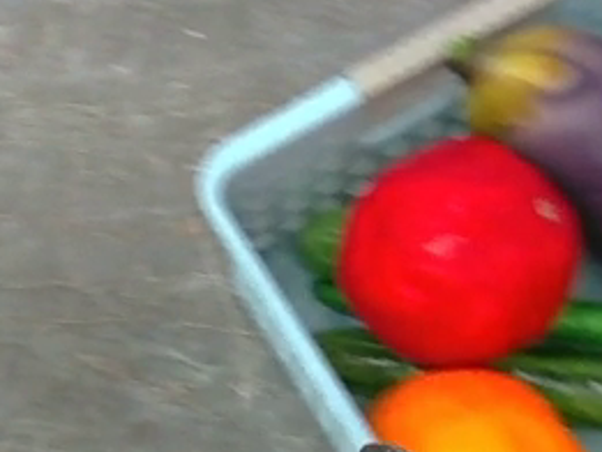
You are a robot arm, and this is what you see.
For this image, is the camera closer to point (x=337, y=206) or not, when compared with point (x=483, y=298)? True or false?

False.

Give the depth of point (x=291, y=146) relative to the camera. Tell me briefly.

Close to 35.3 cm.

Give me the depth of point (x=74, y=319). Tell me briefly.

Around 40.5 cm.

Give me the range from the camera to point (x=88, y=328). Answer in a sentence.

It's roughly 40.4 cm from the lens.

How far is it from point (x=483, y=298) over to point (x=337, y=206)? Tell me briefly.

Around 9.4 cm, point to point.

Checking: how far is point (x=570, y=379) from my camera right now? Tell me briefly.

Looks like 35.9 cm.

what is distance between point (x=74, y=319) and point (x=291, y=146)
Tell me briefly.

Somewhere around 12.2 cm.

